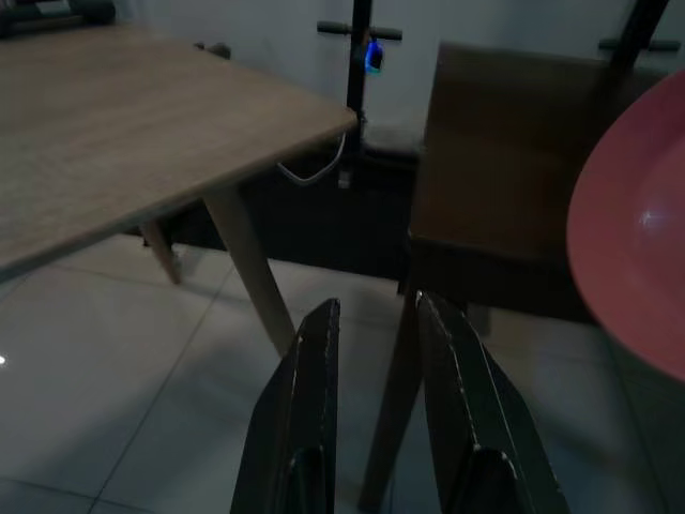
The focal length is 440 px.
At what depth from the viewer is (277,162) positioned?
383 millimetres

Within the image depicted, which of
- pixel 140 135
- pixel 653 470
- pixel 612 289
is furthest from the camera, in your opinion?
pixel 653 470

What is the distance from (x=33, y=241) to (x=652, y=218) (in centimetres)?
41.2

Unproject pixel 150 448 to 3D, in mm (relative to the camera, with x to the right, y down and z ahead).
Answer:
(-357, 348, 790)

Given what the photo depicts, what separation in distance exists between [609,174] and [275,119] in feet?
0.96

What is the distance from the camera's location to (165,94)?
1.546ft

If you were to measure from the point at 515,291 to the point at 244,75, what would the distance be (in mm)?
391

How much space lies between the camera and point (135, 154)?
0.37m

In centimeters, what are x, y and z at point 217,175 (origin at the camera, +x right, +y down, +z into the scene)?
(-10.2, -6.5, 34.6)

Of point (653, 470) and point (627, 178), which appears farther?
point (653, 470)

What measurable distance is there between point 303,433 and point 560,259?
0.30 m

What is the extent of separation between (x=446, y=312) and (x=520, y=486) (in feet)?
0.14

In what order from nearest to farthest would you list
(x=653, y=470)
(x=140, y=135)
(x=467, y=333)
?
(x=467, y=333) < (x=140, y=135) < (x=653, y=470)

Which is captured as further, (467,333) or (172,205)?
(172,205)

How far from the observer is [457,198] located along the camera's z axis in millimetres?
376

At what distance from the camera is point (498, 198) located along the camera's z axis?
37.9cm

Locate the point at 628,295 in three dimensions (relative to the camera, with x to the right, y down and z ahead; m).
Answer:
(0.184, 0.025, 0.284)

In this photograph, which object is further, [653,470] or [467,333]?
[653,470]

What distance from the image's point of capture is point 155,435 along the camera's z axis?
0.81 metres

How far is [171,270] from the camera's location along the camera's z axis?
1102 millimetres

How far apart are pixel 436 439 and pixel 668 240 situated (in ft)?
0.94

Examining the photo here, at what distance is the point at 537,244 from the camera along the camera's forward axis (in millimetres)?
328

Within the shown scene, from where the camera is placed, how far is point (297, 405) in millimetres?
72
